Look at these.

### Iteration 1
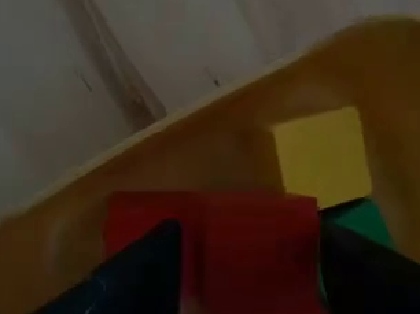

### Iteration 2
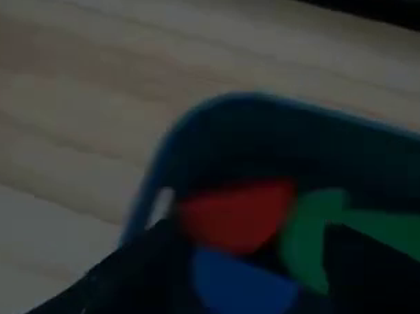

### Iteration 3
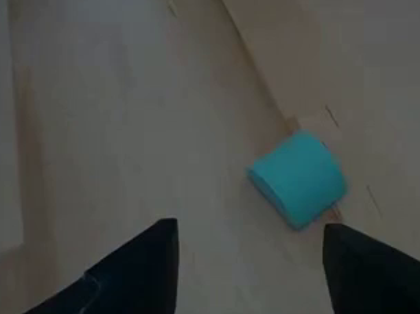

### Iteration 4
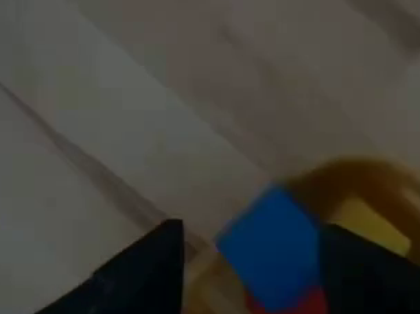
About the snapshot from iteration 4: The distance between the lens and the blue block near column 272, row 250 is 14.7 centimetres.
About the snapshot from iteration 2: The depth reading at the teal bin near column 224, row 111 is 14.6 centimetres.
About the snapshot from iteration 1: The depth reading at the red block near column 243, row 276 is 9.8 centimetres.
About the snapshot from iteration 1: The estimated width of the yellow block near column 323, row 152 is 2.8 centimetres.
